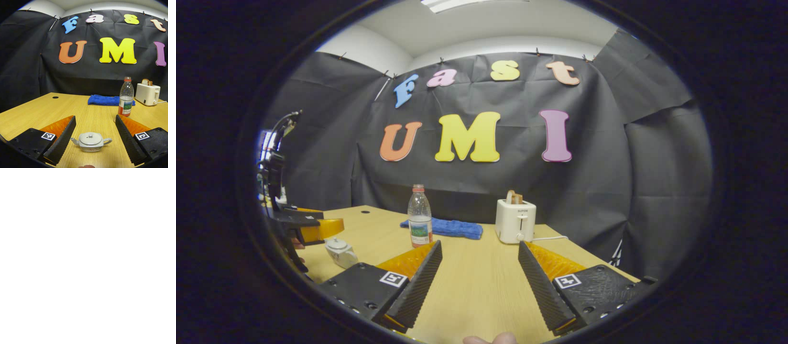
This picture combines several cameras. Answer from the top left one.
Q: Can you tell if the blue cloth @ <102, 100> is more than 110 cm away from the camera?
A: no
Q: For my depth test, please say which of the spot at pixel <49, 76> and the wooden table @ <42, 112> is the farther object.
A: spot at pixel <49, 76>
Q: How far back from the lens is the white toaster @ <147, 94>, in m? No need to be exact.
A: 0.39
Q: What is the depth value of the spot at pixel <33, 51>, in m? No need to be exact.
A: 0.71
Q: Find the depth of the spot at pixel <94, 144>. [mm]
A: 120
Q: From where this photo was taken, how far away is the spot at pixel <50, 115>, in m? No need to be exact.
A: 0.34
